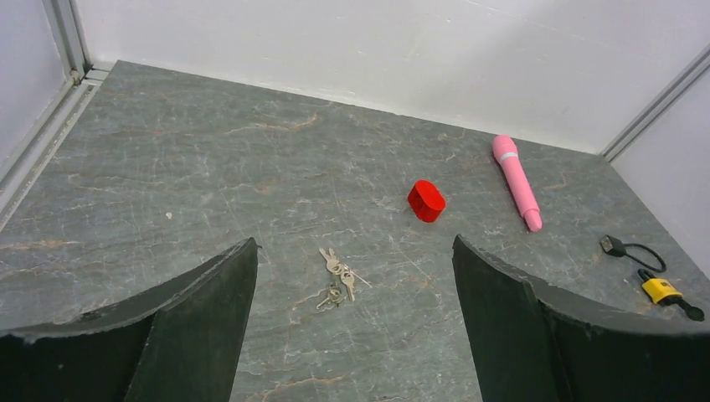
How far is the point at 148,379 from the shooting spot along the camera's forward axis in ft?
0.23

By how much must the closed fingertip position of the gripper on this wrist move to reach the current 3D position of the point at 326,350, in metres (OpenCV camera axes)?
(-0.035, 0.139, 0.237)

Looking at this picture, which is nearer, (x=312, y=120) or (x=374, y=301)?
(x=374, y=301)

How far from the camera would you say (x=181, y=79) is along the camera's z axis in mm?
624

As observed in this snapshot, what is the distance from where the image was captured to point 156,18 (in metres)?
0.58

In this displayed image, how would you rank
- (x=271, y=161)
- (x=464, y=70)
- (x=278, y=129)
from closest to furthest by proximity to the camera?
1. (x=271, y=161)
2. (x=278, y=129)
3. (x=464, y=70)

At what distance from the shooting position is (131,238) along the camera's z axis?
0.41m

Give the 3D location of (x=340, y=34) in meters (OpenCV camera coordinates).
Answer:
(-0.037, -0.299, 0.643)

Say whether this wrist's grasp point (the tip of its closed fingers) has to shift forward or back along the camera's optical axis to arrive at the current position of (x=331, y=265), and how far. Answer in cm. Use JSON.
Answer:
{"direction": "forward", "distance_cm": 31.1}

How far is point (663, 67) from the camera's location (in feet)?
2.58

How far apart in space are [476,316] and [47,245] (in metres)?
0.44

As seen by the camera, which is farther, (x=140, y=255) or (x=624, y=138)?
(x=624, y=138)

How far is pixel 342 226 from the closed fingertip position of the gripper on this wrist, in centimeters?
36.0

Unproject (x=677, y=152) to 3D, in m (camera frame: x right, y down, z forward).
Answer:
(0.712, -0.114, 0.807)

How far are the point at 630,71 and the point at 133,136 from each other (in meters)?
0.97

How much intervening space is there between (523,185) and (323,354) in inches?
18.84

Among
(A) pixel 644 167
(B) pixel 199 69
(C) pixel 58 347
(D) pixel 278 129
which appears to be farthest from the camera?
(A) pixel 644 167

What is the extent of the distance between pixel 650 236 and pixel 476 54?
1.686 ft

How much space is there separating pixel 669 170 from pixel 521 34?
48.7 centimetres

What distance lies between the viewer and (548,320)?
75 millimetres

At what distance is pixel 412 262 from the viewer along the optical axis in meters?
0.50

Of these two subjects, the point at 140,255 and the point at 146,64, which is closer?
the point at 140,255

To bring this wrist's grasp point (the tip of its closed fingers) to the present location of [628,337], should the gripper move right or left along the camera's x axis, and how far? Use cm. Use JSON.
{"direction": "right", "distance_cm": 4.2}

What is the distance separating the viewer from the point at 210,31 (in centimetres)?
60.9

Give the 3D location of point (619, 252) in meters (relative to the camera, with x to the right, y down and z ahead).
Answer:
(0.462, 0.089, 0.641)

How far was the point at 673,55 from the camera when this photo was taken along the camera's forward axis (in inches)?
30.19

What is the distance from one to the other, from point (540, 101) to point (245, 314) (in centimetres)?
85.4
